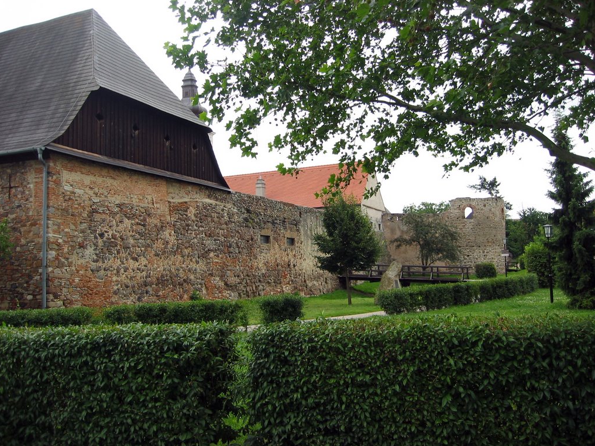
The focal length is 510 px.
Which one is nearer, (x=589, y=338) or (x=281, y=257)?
(x=589, y=338)

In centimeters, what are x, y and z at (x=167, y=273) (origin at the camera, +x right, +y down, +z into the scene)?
(-409, 160, 1618)

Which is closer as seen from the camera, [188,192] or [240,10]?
[240,10]

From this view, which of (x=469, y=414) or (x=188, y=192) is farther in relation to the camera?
(x=188, y=192)

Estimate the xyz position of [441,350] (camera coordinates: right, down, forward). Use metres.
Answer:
(1.11, 0.99, 3.97)

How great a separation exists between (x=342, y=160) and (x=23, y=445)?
535 cm

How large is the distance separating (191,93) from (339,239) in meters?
15.9

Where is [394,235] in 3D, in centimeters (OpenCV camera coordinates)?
(650, 86, 3437)

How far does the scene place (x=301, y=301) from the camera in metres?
13.6

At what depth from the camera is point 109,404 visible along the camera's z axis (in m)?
4.50

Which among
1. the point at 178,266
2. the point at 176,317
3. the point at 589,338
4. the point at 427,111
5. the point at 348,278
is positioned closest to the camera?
the point at 589,338

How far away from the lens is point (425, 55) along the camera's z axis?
247 inches

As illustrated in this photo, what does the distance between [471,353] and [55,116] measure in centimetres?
1253

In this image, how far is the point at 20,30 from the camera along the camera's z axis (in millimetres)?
17392

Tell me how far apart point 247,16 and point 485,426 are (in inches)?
217

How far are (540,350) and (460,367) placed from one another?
0.58 meters

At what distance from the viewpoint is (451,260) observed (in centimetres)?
3178

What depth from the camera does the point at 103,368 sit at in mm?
4545

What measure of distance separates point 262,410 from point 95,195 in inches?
428

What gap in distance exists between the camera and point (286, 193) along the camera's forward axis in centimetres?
3269

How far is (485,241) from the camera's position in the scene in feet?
115

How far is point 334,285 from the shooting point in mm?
27251

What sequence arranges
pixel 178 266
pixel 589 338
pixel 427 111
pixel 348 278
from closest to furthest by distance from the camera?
pixel 589 338 < pixel 427 111 < pixel 178 266 < pixel 348 278
